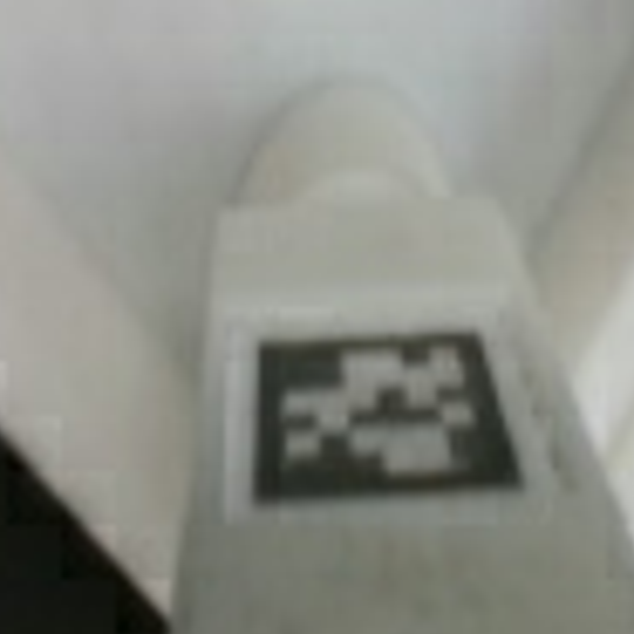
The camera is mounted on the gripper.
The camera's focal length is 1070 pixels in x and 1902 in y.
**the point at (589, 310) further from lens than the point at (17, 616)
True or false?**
false

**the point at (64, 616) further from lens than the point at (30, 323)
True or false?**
true

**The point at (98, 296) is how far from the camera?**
about 0.145 m

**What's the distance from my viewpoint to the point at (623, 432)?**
about 0.128 m

